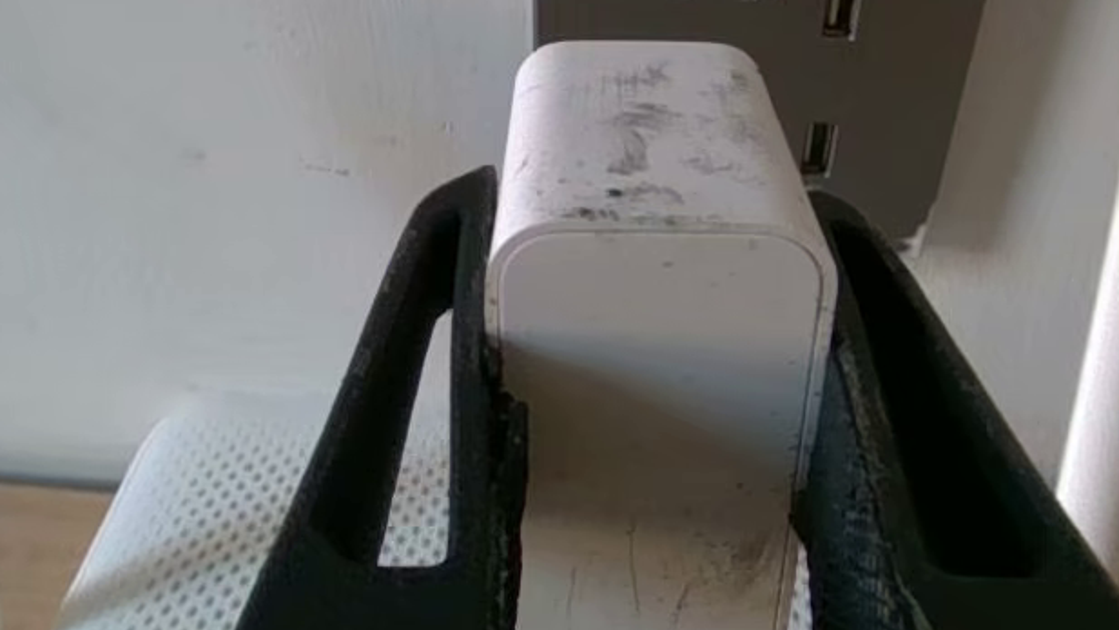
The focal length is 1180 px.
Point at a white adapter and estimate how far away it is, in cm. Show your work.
Pixel: (661, 265)
Endpoints: (505, 375), (822, 375)
Span in pixels = 822 - 505 = 317 px
Actual span ≈ 2.7 cm
Distance = focal length · actual span / span in pixels = 1180 · 2.7 / 317 = 10.1 cm
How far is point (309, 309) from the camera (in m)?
0.302
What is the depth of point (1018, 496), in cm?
8.3
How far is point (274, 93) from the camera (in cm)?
26.7
